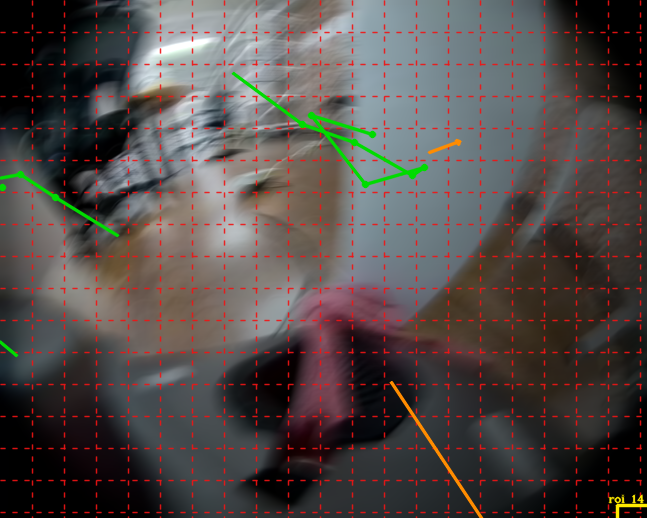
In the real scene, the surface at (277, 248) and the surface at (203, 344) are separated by 215 millimeters, point to point.
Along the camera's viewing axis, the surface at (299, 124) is 1939 millimeters out.
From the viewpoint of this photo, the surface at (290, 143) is 1451 millimeters away.
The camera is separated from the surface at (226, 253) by 295 millimeters.
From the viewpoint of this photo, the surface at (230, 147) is 1691 millimeters away.
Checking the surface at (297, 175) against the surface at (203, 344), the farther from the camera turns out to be the surface at (297, 175).
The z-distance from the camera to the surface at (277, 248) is 307 millimeters.
